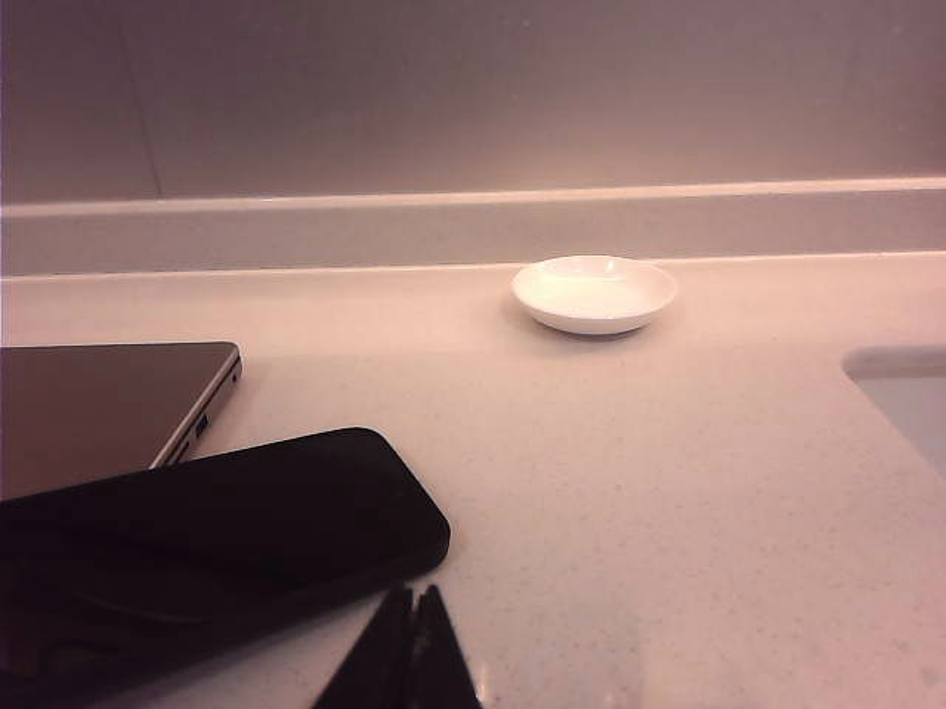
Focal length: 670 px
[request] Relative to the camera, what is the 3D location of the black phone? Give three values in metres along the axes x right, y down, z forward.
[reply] (-0.112, 0.072, 0.219)
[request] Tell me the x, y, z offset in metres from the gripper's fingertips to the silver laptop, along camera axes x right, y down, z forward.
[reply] (-0.166, -0.010, 0.208)
